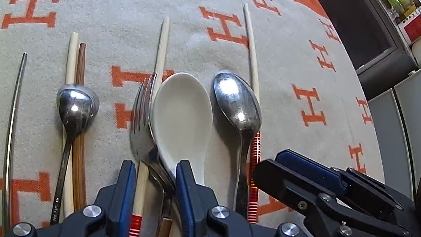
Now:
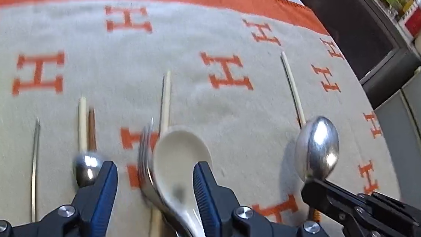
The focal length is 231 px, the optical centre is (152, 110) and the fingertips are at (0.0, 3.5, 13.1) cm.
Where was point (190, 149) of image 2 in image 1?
[188, 102]
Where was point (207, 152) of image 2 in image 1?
[203, 105]
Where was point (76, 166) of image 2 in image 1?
[60, 100]
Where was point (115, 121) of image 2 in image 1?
[107, 59]
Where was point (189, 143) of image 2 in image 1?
[187, 96]
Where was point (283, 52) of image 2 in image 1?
[283, 22]
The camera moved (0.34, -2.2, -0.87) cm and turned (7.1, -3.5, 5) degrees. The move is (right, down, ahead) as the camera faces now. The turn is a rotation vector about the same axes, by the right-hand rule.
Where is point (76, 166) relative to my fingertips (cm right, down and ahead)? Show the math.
Match in image 1: (60, 100)
Lens distortion: too large to triangulate
Depth: about 14.0 cm
Right of the camera: about -4.9 cm
Down from the camera: about 3.6 cm
Offset = (right, down, depth) - fingertips = (-4.9, 3.6, 14.0) - (0.0, 3.5, 13.1) = (-4.9, 0.1, 0.9) cm
Between the fingers? maybe
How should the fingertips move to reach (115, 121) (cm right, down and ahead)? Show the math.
Match in image 1: (107, 59)
Lens distortion: small
Corrected for the turn = (107, 59) rotated by (-7.1, 3.5, -5) degrees = (119, 92)
Parallax in y = 92 - 121 = -29 px
Pixels from centre = 92 - 110 = -18 px
Depth = (focal length * move down - pixels from centre * move ahead) / parallax = (231 * (-2.2) - (-18) * (-0.87)) / (-29) = (-508.2 - 15.66) / (-29) = -523.86 / (-29) = 18.1 cm
Right of the camera = (x - centre x) * depth / focal length = (115 - 152) * 18.1 / 231 = -2.9 cm
Down from the camera = (y - centre y) * depth / focal length = (121 - 110) * 18.1 / 231 = 0.9 cm
Offset = (right, down, depth) - fingertips = (-2.9, 0.9, 18.1) - (0.0, 3.5, 13.1) = (-2.9, -2.6, 5.0) cm
Between the fingers? no
